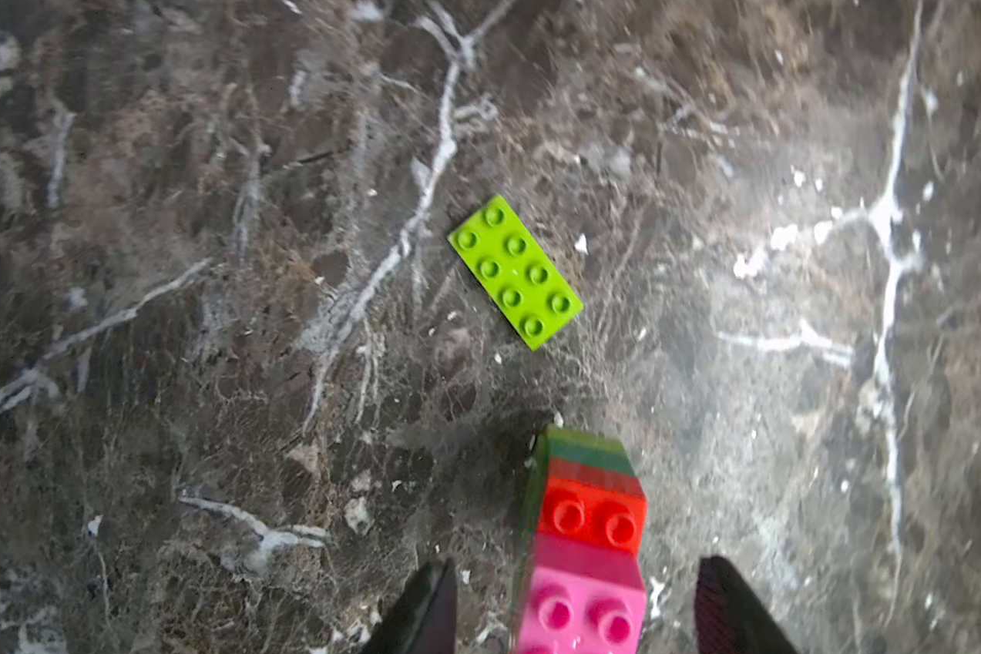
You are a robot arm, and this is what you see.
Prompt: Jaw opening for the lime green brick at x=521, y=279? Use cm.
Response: 3.1

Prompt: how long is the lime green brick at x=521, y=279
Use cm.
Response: 6.4

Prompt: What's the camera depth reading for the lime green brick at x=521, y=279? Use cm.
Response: 24.2

